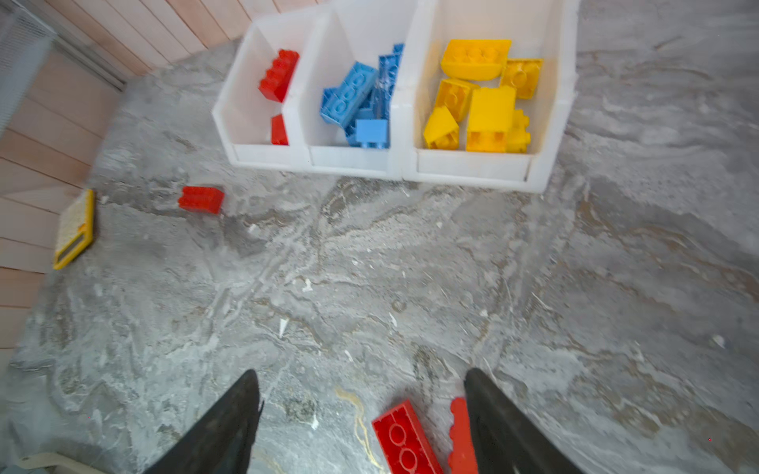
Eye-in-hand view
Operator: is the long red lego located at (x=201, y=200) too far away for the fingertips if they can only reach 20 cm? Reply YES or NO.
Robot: YES
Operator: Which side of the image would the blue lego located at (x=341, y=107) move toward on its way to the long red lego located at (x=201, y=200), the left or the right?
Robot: left
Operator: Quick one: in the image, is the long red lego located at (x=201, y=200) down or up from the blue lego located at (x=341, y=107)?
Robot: down
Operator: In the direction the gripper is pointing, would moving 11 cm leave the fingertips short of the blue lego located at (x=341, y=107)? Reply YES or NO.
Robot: YES
